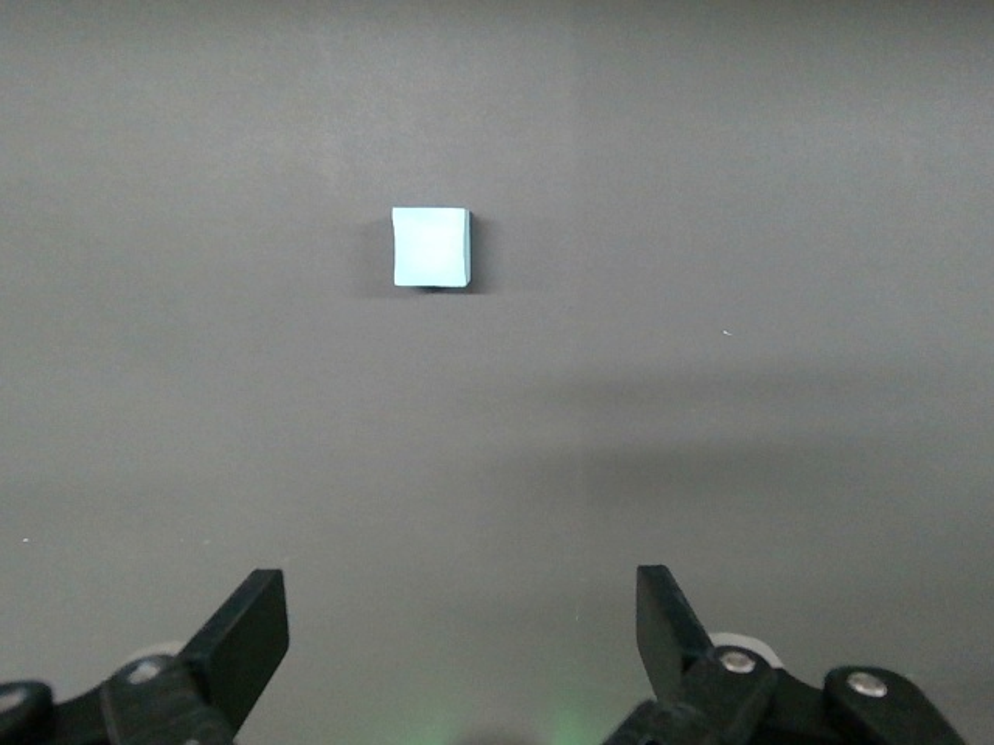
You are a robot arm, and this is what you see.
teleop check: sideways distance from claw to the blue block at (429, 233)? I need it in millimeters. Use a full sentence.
To line the gripper up with the blue block at (429, 233), it needs to move 48 mm left.

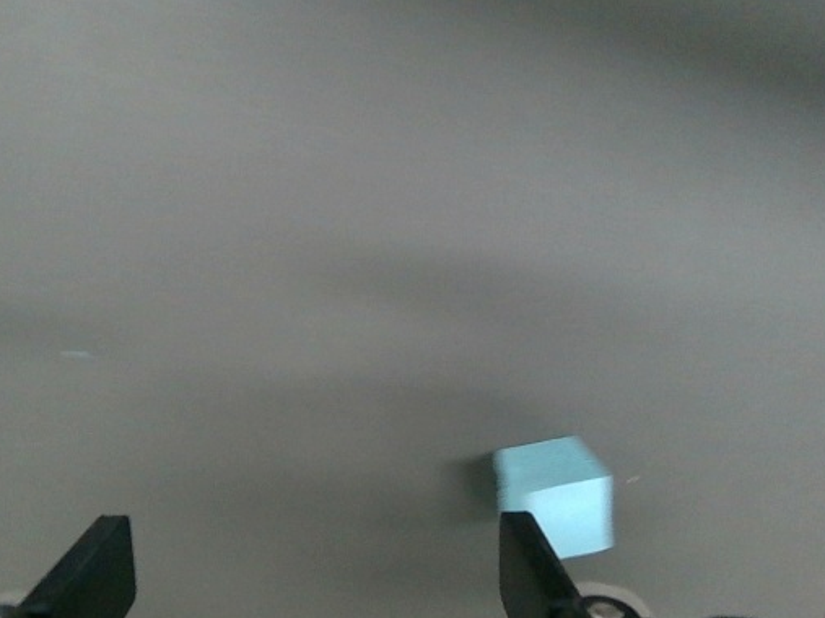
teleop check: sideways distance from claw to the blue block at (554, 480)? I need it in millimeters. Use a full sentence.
To line the gripper up with the blue block at (554, 480), it needs to move 153 mm right.

